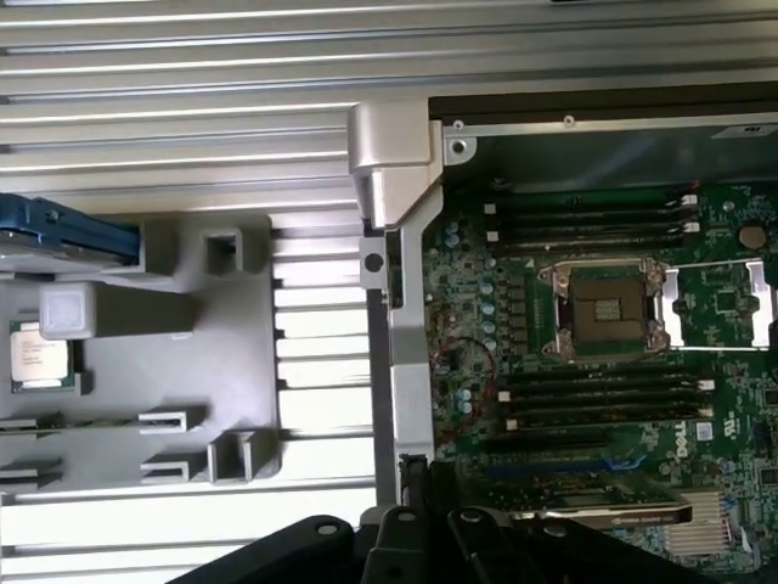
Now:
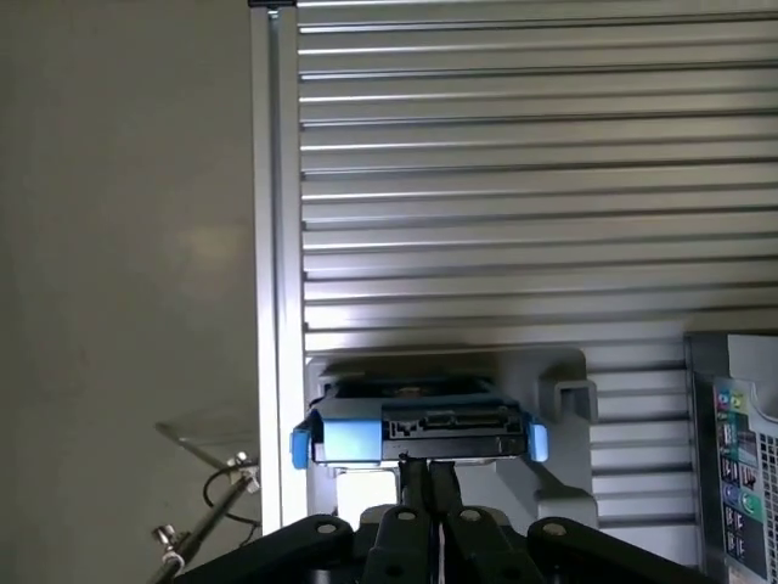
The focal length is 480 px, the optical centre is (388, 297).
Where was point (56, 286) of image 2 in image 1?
out of view
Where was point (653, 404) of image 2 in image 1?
[340, 268]
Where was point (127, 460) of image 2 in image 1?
hidden
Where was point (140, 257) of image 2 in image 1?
hidden
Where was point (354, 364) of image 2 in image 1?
hidden
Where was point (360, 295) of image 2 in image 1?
[54, 165]
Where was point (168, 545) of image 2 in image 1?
out of view
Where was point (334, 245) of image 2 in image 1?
[29, 117]
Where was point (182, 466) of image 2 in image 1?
hidden
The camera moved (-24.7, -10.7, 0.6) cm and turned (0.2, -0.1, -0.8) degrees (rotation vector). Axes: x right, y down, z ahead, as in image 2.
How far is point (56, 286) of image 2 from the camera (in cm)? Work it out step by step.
Match in image 1: out of view, so can't triangulate
Depth by eye ≈ 123.9 cm
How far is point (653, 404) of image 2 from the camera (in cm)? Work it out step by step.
Match in image 1: (340, 268)
Lens distortion: small
Without the rotation = (340, 268) rotated by (-0.2, 0.1, 0.8) degrees = (341, 269)
Disparity in x = 341 − 653 = -312 px
Pixels from centre = 341 − 388 = -47 px
Depth = (focal length × move right − pixels from centre × move ahead) ÷ disparity = (480 × (-24.7) − (-47) × 0.6) ÷ (-312) = (-11856 − (-28.2)) ÷ (-312) = -11827.8 ÷ (-312) = 37.9 cm
